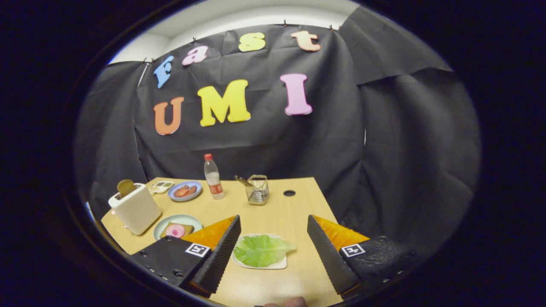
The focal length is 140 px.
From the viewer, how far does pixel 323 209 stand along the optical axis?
1.530 feet

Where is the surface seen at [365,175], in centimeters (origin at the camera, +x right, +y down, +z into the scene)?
(57.3, 14.5, 75.2)

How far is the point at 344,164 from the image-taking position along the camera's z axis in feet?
2.78

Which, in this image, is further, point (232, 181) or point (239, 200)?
point (232, 181)

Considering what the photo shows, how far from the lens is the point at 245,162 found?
88.3 centimetres

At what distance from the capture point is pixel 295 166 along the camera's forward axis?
0.91m

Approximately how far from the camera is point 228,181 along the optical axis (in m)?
0.79

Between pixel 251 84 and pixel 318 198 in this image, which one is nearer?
pixel 318 198

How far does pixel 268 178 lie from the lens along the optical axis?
0.92 metres

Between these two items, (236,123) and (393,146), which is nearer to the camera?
(393,146)

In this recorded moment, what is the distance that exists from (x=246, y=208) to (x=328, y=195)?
2.205ft

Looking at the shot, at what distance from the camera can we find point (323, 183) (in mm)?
923

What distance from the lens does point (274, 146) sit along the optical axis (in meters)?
0.86

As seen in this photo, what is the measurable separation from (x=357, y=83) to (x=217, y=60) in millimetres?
985

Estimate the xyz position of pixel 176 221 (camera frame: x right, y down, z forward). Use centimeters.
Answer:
(-38.8, 28.9, 36.0)

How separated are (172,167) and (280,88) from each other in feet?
3.45

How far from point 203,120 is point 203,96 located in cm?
20.1

